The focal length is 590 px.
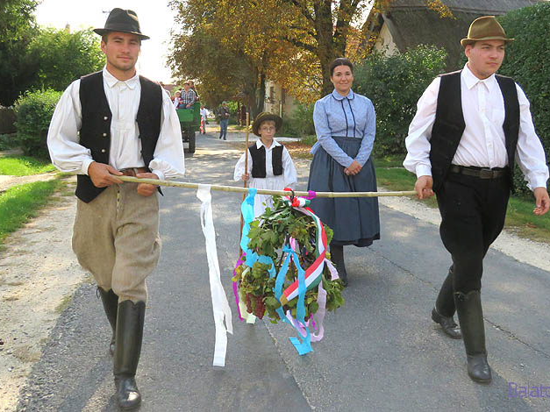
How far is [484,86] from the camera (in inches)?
151

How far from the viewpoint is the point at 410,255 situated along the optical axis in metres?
6.91

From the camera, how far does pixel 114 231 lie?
365 cm

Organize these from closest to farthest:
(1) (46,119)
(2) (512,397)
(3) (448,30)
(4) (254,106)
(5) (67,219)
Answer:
1. (2) (512,397)
2. (5) (67,219)
3. (1) (46,119)
4. (3) (448,30)
5. (4) (254,106)

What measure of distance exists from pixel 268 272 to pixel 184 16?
2829cm

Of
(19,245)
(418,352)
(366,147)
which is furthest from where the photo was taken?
(19,245)

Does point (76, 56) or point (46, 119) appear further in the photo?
point (76, 56)

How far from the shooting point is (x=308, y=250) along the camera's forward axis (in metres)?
3.82

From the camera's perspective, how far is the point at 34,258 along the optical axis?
6.77 meters

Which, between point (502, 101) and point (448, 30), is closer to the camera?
point (502, 101)

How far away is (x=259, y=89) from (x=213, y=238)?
39.2m

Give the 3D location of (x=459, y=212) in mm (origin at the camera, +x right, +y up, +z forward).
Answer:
(1211, -43, 3861)

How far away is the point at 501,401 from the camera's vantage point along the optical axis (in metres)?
3.43

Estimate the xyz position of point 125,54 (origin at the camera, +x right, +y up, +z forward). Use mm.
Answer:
(-900, 909, 3588)

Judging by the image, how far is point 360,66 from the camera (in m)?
18.0

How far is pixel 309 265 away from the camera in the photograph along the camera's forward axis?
12.7ft

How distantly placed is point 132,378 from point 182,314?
1469mm

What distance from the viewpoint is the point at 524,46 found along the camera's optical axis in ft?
37.7

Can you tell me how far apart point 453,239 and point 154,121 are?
209 centimetres

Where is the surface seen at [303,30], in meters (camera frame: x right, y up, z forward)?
(0.98, 6.10, 20.53)

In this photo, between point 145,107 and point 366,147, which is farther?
point 366,147

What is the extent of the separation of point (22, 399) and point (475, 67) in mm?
3461

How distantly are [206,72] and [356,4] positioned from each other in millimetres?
14557
